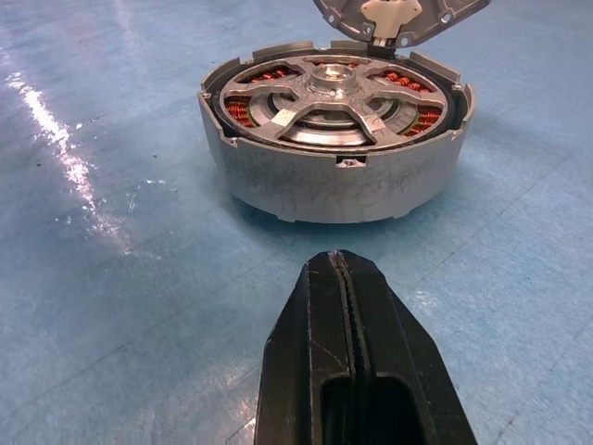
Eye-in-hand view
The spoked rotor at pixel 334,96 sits 4.9 inches from the camera.
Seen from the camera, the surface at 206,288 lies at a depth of 4.1 inches.
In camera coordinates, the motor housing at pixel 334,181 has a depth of 3.9 inches.
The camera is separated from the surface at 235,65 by 5.6 inches.
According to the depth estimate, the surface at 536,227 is 4.6 inches from the camera.
